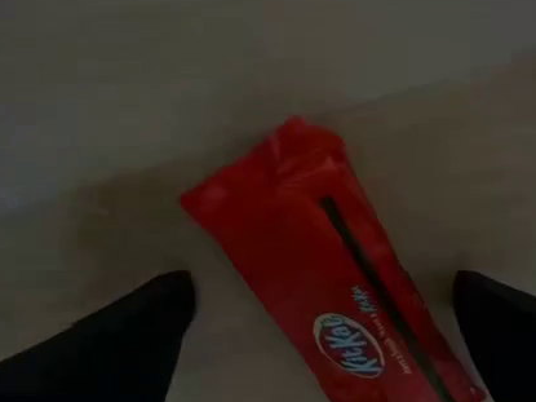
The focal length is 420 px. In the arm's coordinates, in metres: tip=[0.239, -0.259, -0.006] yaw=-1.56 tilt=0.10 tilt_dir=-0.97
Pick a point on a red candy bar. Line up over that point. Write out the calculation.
Red candy bar: at (337, 291)
Going straight down, the gripper lands at: (325, 290)
Offset right in the image ~ 0.000 m
Offset up in the image ~ 0.007 m
Image right, in the arm's axes = (cos(yaw), sin(yaw)) = (cos(-1.56), sin(-1.56)) = (0.011, -1.000)
Image up, in the arm's axes = (-sin(yaw), cos(yaw)) = (1.000, 0.011)
Move = offset right * image right + offset up * image up = 0.000 * (0.011, -1.000) + 0.007 * (1.000, 0.011) = (0.007, 0.000) m
New position = tip + move = (0.239, -0.259) + (0.007, 0.000) = (0.246, -0.259) m
Length of the move = sqrt(0.007**2 + 0.000**2) = 0.007 m
Lined up before moving (within 0.02 m)? 0.007 < 0.02, so yes
